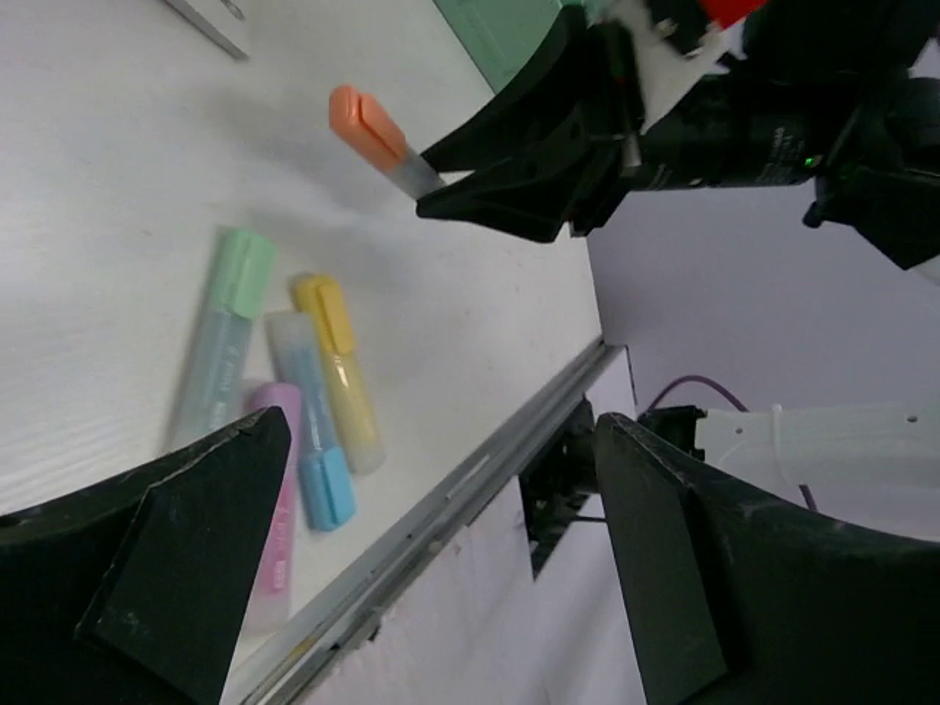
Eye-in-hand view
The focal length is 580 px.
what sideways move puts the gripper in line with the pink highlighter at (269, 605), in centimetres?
My estimate is 8.3 cm to the left.

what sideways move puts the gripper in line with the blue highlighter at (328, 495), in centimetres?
My estimate is 6.4 cm to the left.

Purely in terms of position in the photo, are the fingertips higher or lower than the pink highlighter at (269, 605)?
The fingertips are higher in the photo.

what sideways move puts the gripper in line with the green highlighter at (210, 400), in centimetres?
My estimate is 10.3 cm to the left.

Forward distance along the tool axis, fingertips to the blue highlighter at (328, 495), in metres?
The blue highlighter at (328, 495) is 0.054 m ahead.

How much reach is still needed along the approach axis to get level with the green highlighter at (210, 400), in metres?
I'd say 0.061 m.

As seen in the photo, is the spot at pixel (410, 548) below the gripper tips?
Yes.

